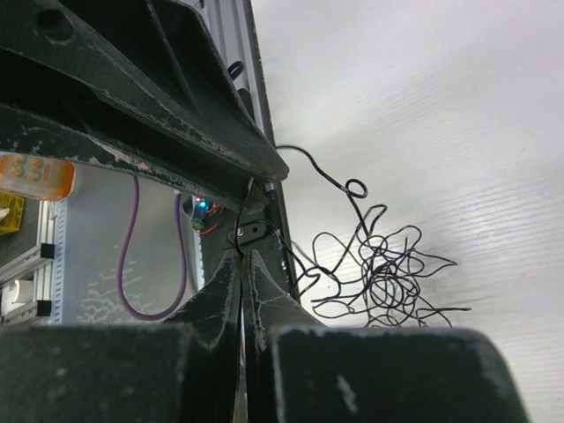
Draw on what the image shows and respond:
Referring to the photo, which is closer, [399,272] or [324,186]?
[399,272]

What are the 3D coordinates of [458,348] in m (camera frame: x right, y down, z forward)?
(0.015, 0.012, 0.034)

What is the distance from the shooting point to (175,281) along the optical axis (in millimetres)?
482

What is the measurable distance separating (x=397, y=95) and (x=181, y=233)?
0.305 m

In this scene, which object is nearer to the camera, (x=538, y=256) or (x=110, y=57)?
(x=110, y=57)

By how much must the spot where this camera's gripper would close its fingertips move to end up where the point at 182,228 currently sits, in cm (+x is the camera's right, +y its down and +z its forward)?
(-11.6, 0.5, 34.7)

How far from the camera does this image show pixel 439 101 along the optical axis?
348mm

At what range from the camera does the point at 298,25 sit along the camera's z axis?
461mm

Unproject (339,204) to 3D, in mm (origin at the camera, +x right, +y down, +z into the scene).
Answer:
(55, -7, 380)

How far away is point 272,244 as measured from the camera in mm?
412

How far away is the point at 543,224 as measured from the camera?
0.944 ft

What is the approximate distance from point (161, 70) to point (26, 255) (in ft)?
2.501

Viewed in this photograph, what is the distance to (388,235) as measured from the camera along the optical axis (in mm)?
347

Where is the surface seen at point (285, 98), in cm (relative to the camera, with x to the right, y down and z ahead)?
(0.3, -13.3, 44.9)

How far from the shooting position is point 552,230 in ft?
0.930

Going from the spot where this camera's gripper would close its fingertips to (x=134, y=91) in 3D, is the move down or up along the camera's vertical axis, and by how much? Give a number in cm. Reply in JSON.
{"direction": "up", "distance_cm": 5.2}

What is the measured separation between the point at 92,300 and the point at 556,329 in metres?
0.578

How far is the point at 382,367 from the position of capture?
0.108ft

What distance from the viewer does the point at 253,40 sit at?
50.1 cm

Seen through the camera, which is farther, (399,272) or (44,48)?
(399,272)

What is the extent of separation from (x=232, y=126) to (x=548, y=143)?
274mm

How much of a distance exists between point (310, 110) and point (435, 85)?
0.127 metres

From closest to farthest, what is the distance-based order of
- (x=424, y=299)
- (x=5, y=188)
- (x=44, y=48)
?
(x=44, y=48), (x=424, y=299), (x=5, y=188)

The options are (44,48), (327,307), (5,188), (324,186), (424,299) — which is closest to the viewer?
(44,48)

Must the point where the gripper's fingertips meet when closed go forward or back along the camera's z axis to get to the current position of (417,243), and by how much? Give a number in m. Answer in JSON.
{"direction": "forward", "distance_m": 0.184}

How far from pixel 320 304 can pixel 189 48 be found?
0.288 m

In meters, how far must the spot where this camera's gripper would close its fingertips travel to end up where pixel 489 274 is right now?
0.228
